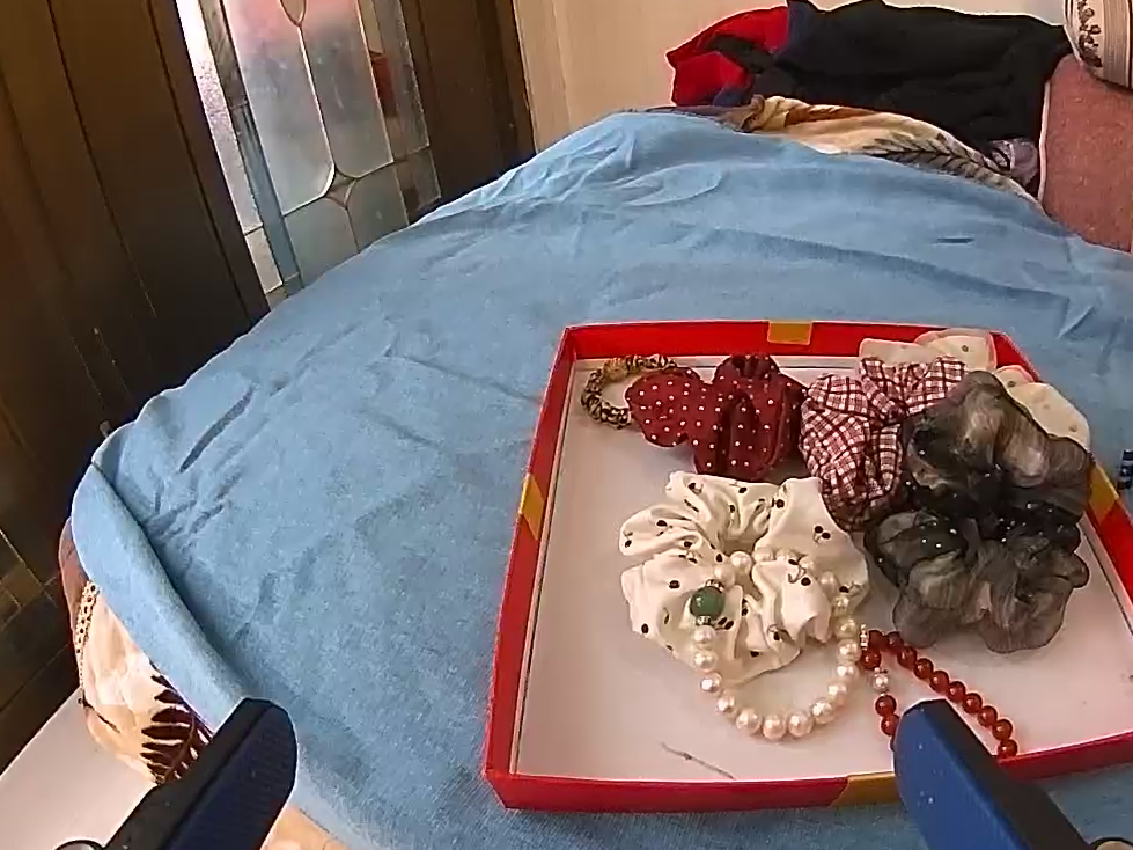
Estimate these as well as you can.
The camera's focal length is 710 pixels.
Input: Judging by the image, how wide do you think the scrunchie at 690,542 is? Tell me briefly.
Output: roughly 9 centimeters
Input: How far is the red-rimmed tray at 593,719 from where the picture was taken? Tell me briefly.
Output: 25 centimeters from the camera.
